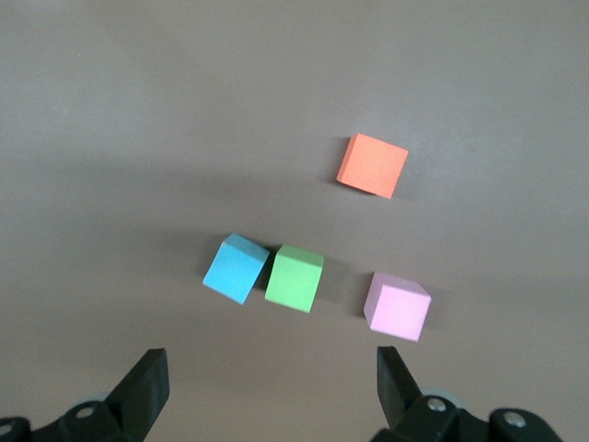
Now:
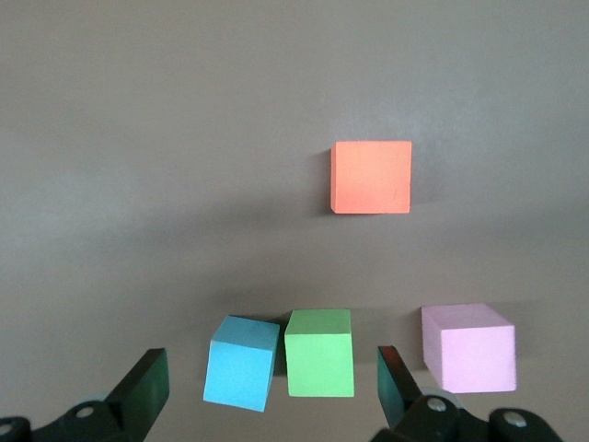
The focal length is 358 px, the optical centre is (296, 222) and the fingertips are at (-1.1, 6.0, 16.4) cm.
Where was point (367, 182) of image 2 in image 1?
[369, 167]
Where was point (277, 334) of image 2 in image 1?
[267, 256]
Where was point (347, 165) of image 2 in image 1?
[360, 151]
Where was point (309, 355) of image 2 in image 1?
[288, 274]
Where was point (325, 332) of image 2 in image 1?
[304, 261]
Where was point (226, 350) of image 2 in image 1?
[231, 251]
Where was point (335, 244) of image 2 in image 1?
[330, 205]
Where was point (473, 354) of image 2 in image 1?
[399, 308]
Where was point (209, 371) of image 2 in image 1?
[214, 262]
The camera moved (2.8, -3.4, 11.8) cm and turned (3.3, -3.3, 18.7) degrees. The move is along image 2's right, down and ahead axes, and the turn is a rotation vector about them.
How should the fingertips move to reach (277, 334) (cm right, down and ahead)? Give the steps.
Same point in image 1: (267, 256)
Lens distortion: small
Corrected for the turn = (267, 256) rotated by (-3.3, 3.3, -18.7) degrees = (303, 281)
Shift in y = 281 - 334 = -53 px
Pixels from centre = 281 - 222 = 59 px
Depth = (focal length × move down - pixels from centre × move ahead) / shift = (358 × (-3.4) - 59 × 11.8) / (-53) = (-1217.2 - 696.2) / (-53) = -1913.4 / (-53) = 36.1 cm
Right of the camera = (x - centre x) × depth / focal length = (277 - 296) × 36.1 / 358 = -1.9 cm
Down from the camera = (y - centre y) × depth / focal length = (334 - 222) × 36.1 / 358 = 11.3 cm
Offset = (right, down, depth) - fingertips = (-1.9, 11.3, 36.1) - (-1.1, 6.0, 16.4) = (-0.8, 5.3, 19.7) cm
Between the fingers? no
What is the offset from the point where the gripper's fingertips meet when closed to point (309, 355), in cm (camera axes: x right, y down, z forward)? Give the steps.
Same point in image 1: (288, 274)
Lens distortion: small
Corrected for the turn = (288, 274) rotated by (-3.3, 3.3, -18.7) degrees = (329, 291)
Shift in y = 291 - 355 = -64 px
Pixels from centre = 291 - 222 = 69 px
Depth = (focal length × move down - pixels from centre × move ahead) / shift = (358 × (-3.4) - 69 × 11.8) / (-64) = (-1217.2 - 814.2) / (-64) = -2031.4 / (-64) = 31.7 cm
Right of the camera = (x - centre x) × depth / focal length = (309 - 296) × 31.7 / 358 = 1.2 cm
Down from the camera = (y - centre y) × depth / focal length = (355 - 222) × 31.7 / 358 = 11.8 cm
Offset = (right, down, depth) - fingertips = (1.2, 11.8, 31.7) - (-1.1, 6.0, 16.4) = (2.3, 5.8, 15.3) cm
Between the fingers? no
